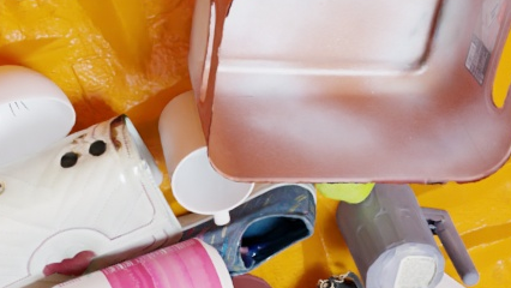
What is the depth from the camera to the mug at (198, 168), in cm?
99.2
